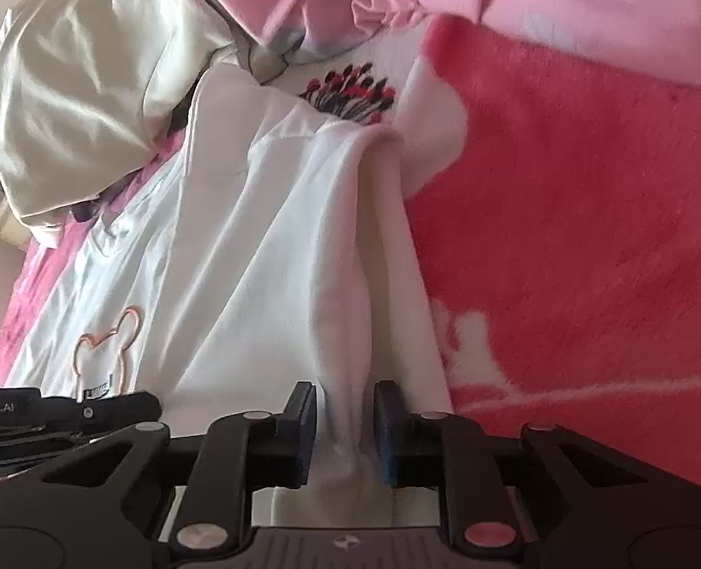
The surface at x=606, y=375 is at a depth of 12.0 cm.
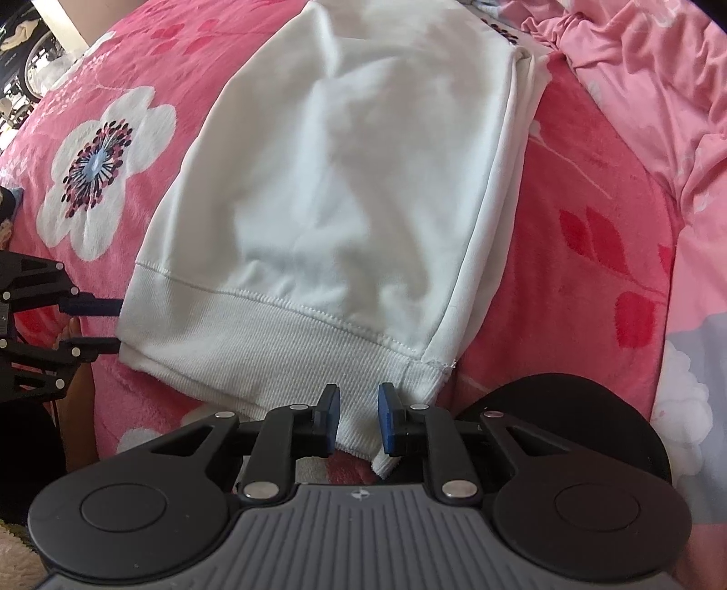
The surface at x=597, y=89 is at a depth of 25.6 cm.
